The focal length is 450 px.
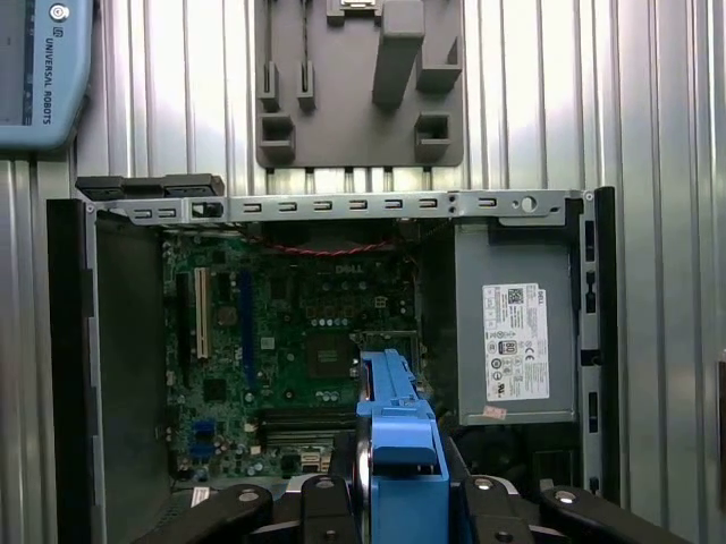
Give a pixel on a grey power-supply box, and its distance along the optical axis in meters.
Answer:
(516,341), 0.299 meters

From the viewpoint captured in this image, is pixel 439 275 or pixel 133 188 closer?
pixel 133 188

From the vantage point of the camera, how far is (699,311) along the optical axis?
1.509ft

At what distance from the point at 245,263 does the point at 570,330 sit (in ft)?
0.958

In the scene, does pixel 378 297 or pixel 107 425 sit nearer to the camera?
pixel 107 425

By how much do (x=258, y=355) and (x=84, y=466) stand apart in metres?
0.180

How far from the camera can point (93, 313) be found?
11.19 inches

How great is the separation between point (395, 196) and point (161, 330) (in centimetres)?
27.7

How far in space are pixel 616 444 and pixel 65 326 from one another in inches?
14.13

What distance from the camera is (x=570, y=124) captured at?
45.7cm

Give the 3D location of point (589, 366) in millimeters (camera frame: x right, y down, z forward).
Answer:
(147, 58, 290)

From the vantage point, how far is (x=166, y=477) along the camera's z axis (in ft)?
1.413

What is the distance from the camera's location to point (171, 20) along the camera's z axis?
44.8cm

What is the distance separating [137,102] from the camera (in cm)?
44.8

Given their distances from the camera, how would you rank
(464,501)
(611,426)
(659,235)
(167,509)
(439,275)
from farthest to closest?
(659,235), (167,509), (439,275), (611,426), (464,501)

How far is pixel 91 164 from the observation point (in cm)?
44.7

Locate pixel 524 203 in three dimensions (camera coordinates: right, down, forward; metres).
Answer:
(0.103, -0.048, 0.286)

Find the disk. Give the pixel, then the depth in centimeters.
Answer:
(391, 443), 11.8 centimeters

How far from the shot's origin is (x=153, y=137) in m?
0.448
